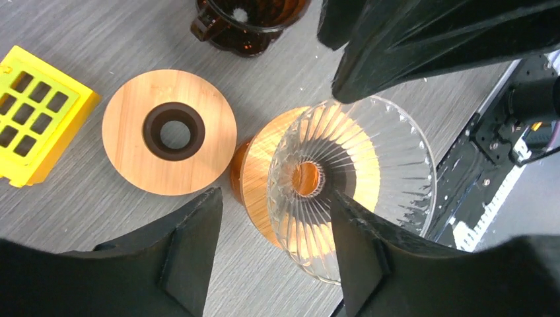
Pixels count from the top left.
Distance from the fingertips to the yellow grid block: 22.0 cm.
